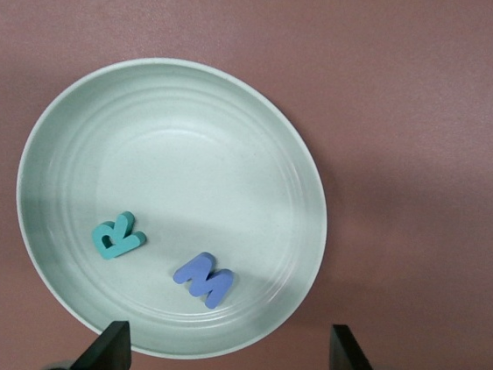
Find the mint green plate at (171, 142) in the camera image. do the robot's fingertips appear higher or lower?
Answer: lower
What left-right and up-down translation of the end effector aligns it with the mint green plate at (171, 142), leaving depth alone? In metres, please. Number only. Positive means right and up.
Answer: -0.043, 0.103
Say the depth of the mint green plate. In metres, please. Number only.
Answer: 0.223
